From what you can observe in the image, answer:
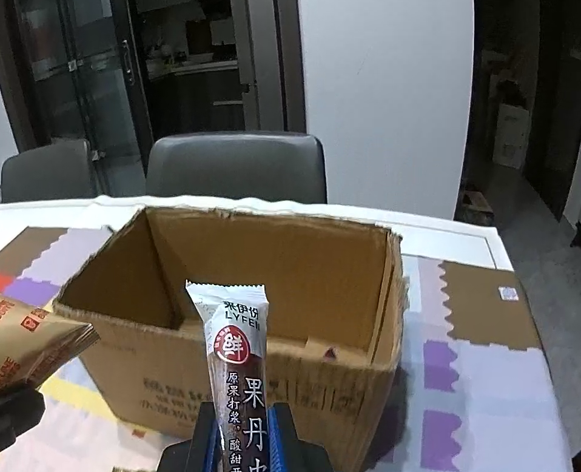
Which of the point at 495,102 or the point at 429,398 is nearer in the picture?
the point at 429,398

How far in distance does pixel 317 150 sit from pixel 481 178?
2.55 meters

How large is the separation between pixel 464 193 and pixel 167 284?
1.87 metres

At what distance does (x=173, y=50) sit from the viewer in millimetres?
3430

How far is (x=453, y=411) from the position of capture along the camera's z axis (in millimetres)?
305

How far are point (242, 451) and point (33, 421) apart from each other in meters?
0.10

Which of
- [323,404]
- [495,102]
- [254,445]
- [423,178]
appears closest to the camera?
[254,445]

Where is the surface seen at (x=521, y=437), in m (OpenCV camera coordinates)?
(0.232, 0.174, 0.271)

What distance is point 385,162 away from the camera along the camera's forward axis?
135.9 centimetres

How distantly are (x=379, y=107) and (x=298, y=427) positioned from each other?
1234 mm

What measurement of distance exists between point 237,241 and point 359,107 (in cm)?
109.1

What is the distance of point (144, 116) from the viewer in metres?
1.55

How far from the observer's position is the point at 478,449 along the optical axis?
0.875 feet

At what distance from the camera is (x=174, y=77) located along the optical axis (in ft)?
10.64

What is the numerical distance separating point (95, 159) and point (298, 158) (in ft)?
4.77

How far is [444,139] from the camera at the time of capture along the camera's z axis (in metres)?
1.26

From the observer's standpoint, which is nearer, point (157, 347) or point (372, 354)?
point (157, 347)

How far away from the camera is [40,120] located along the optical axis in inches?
66.04

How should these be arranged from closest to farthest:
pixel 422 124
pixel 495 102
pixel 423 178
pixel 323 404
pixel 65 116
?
pixel 323 404 → pixel 422 124 → pixel 423 178 → pixel 65 116 → pixel 495 102

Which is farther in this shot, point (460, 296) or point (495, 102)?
point (495, 102)

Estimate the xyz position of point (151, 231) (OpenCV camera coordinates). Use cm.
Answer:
(-13.3, -0.7, 34.7)

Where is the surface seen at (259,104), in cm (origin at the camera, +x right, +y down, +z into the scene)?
(-11.7, -57.9, 155.9)

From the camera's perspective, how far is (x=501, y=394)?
31.6 cm
